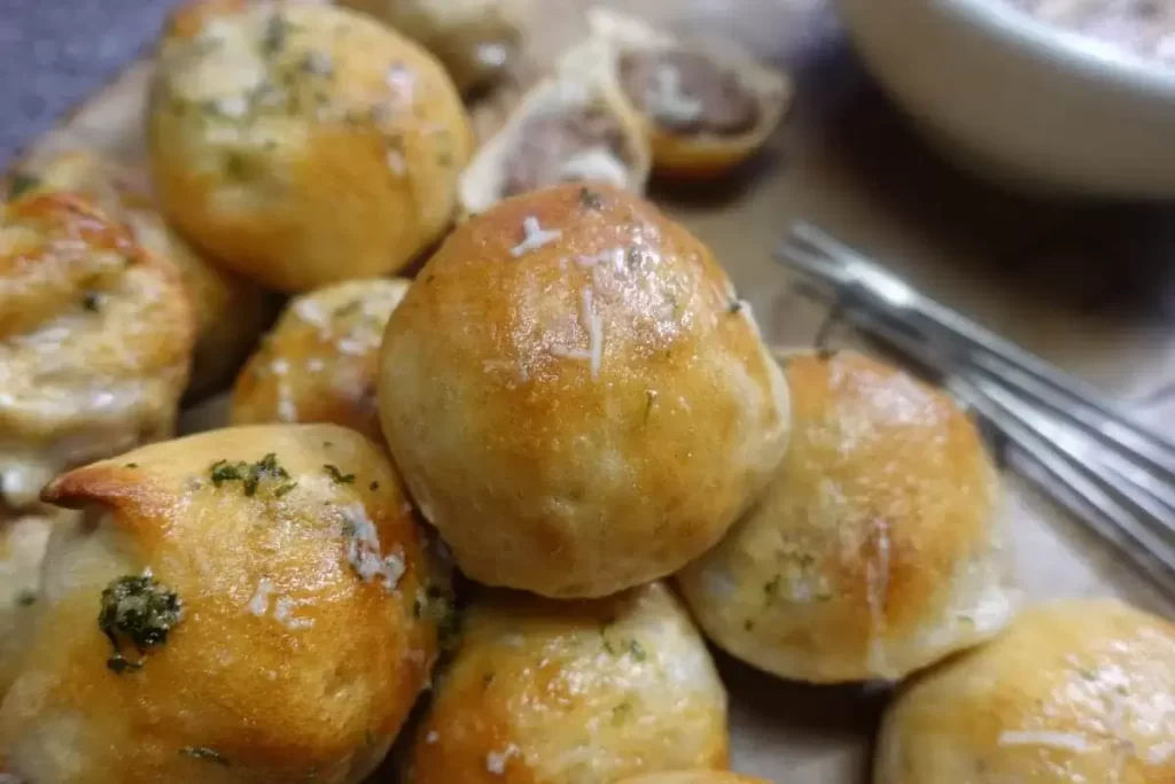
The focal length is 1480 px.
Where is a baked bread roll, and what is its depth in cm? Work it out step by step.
Location: (577, 394)
Edge pixels: (485, 214), (669, 571)
Apparent span = √((669 - 485)² + (571 - 214)²) = 402 px
True span ≈ 5.4 cm
Distance from the camera = focal length · true span / apparent span = 1480 · 5.4 / 402 = 19.9 cm
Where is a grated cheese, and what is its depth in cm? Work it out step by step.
Location: (592, 333)
Edge pixels: (586, 287), (597, 378)
Apparent span = √((597 - 586)² + (378 - 287)²) = 92 px
True span ≈ 1.2 cm
Distance from the camera = focal length · true span / apparent span = 1480 · 1.2 / 92 = 19.3 cm
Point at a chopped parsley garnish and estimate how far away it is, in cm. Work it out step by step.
Location: (137, 618)
Edge pixels: (114, 670), (153, 577)
Apparent span = √((153 - 114)² + (670 - 577)²) = 101 px
True span ≈ 1.3 cm
Distance from the camera = focal length · true span / apparent span = 1480 · 1.3 / 101 = 19.0 cm
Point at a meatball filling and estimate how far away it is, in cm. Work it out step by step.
Location: (689, 93)
Edge pixels: (621, 68), (757, 117)
Apparent span = √((757 - 621)² + (117 - 68)²) = 145 px
True span ≈ 3.0 cm
Distance from the camera = focal length · true span / apparent span = 1480 · 3.0 / 145 = 30.6 cm
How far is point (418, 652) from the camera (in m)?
0.20
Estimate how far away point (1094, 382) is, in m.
0.28
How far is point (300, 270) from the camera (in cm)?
24.7
